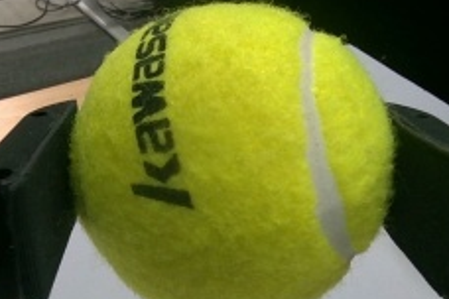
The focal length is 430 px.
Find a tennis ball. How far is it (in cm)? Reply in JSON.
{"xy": [233, 144], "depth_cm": 7.3}
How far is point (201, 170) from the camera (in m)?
0.074
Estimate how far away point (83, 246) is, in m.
0.290
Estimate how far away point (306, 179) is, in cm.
7.4
